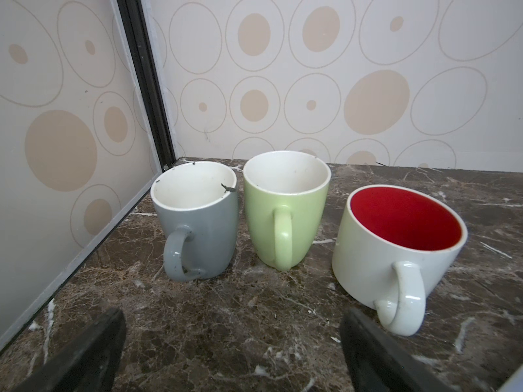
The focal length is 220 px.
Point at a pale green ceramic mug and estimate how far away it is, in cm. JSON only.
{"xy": [286, 210], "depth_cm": 18.0}
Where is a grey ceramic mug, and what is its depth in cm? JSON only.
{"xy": [196, 220], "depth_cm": 18.0}
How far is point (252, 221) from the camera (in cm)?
21.7
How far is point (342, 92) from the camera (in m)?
0.403
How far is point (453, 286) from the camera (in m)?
0.217
